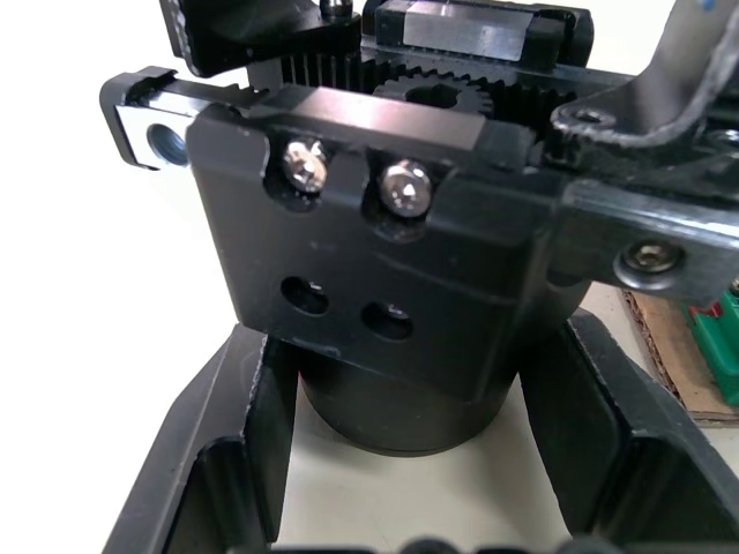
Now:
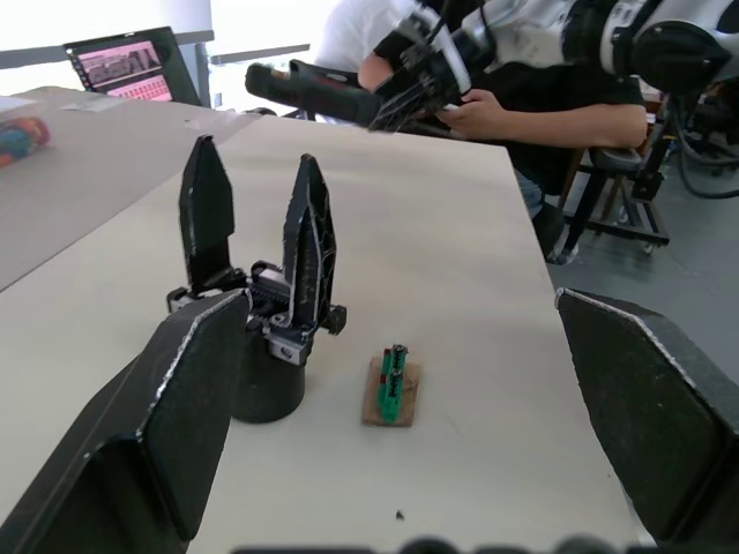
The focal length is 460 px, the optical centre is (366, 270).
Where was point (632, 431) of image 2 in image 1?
on the gripper
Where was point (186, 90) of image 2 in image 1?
out of view
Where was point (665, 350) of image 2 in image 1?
on the gripper
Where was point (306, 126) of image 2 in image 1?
out of view
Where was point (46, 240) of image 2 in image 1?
out of view
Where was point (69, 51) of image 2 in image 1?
out of view
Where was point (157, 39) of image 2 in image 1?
out of view
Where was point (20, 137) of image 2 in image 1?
out of view
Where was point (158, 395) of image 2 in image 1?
on the gripper
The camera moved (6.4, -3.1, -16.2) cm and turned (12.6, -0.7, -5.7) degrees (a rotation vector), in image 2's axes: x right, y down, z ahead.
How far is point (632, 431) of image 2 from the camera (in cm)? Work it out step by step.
In image 1: it moves with the camera, so can't triangulate
Depth: about 7.5 cm
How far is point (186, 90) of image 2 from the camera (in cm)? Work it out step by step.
In image 1: out of view, so can't triangulate
Depth: about 110.4 cm
